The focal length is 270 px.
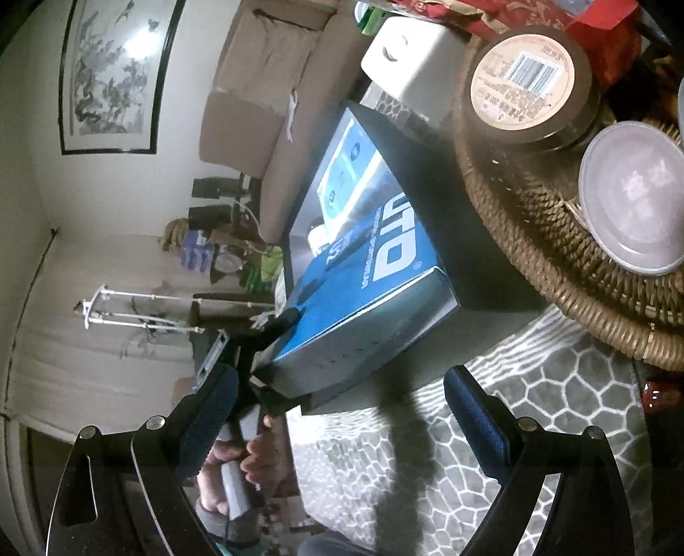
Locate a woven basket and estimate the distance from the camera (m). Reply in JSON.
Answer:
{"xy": [546, 259], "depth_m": 0.125}

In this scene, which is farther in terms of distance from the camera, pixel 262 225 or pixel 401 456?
pixel 262 225

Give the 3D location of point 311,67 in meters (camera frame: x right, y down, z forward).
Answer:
(-0.135, -0.933, 0.948)

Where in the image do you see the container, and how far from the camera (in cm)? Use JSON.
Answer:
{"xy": [436, 206], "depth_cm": 19.2}

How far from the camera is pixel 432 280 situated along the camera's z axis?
0.453 ft

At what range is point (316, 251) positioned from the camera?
45.0 centimetres

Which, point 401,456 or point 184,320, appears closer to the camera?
point 401,456

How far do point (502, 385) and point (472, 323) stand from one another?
105 millimetres

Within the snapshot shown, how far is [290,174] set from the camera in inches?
45.97

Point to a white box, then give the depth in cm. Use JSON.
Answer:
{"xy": [409, 67], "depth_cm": 22.3}

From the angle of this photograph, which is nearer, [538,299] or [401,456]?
[538,299]

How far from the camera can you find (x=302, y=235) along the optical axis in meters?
0.50

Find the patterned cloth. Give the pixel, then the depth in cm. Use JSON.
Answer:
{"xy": [546, 416], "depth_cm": 15.4}

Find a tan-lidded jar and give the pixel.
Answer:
[522,78]

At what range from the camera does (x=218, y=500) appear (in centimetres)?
17.2

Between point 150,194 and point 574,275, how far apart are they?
2476 millimetres

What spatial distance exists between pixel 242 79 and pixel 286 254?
1257mm

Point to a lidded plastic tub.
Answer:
(640, 194)

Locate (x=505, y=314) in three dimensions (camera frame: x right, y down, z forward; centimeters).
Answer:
(10.6, 2.3, 15.5)

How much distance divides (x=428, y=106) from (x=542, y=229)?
0.19 metres

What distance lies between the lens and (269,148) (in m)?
1.51

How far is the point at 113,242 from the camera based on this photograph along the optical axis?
1.87 metres

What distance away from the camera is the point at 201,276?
211.4 centimetres
